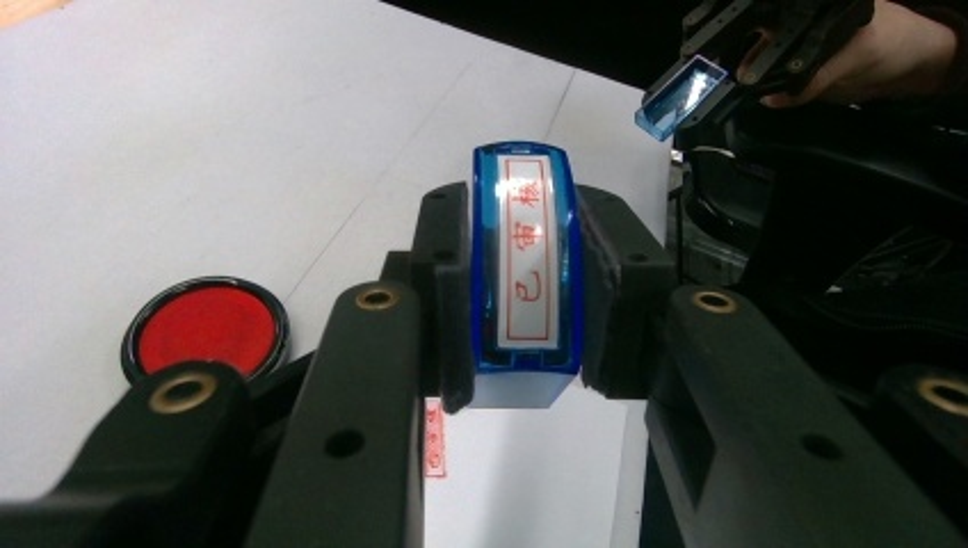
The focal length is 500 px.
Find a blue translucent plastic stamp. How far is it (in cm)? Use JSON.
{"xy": [526, 245], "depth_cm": 10.1}
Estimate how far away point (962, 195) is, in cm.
31.9
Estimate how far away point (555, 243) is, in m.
0.10
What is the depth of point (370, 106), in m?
0.39
